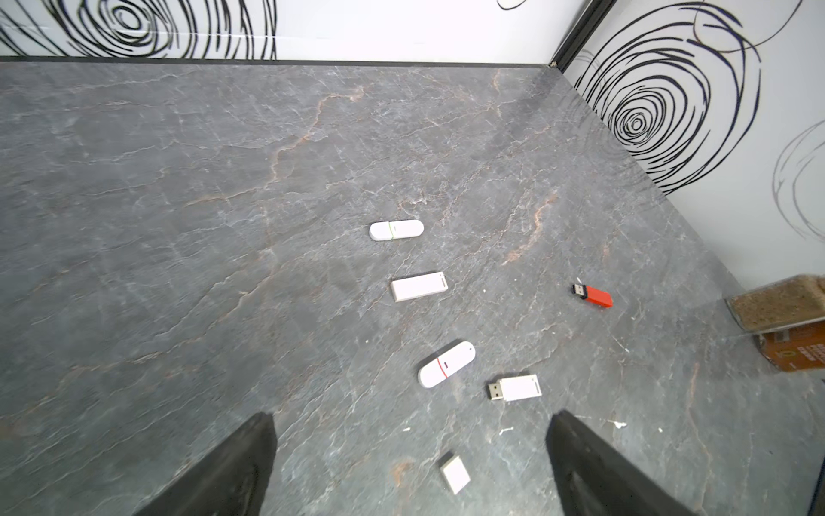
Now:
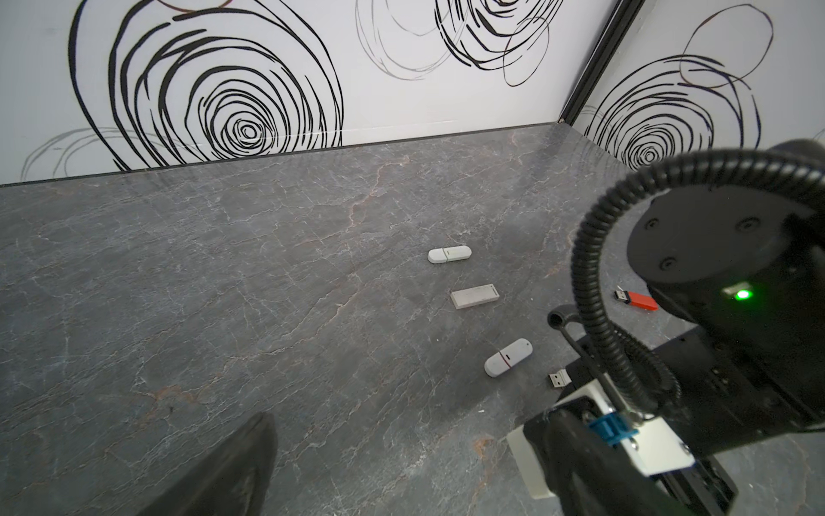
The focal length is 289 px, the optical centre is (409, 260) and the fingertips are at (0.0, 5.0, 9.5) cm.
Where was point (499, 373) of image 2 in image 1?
[432, 383]
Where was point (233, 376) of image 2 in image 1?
[74, 395]
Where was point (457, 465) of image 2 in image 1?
[369, 496]
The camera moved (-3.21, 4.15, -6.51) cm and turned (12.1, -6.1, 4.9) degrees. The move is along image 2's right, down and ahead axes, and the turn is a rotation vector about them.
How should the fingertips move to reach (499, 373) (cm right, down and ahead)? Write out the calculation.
Same point in image 1: (432, 383)
Lens distortion: small
Corrected for the turn = (432, 383) rotated by (-12.1, 6.1, -4.9) degrees = (483, 462)
Parallax in y = 462 - 373 = 89 px
Pixels from centre = 462 - 260 = 202 px
Depth = (focal length · move down - pixels from centre · move ahead) / parallax = (289 · 4.15 - 202 · (-6.51)) / 89 = (1199.35 - (-1315.02)) / 89 = 2514.37 / 89 = 28.3 cm
Right of the camera ≈ 8.7 cm
Down from the camera ≈ 10.3 cm
From the fingertips = (right, down, depth) - fingertips = (8.7, 10.3, 28.3) - (0.0, 5.0, 9.5) = (8.7, 5.3, 18.8) cm
Between the fingers? no
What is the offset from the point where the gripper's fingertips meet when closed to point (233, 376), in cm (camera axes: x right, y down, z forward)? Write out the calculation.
Same point in image 1: (74, 395)
Lens distortion: small
Corrected for the turn = (74, 395) rotated by (-12.1, 6.1, -4.9) degrees = (115, 486)
Parallax in x = 115 - 233 = -118 px
Pixels from centre = 115 - 409 = -294 px
Depth = (focal length · move right - pixels from centre · move ahead) / parallax = (289 · (-3.21) - (-294) · (-6.51)) / (-118) = (-927.69 - 1913.94) / (-118) = -2841.63 / (-118) = 24.1 cm
Right of the camera ≈ -14.7 cm
Down from the camera ≈ 9.1 cm
From the fingertips = (right, down, depth) - fingertips = (-14.7, 9.1, 24.1) - (0.0, 5.0, 9.5) = (-14.7, 4.1, 14.6) cm
Between the fingers? no
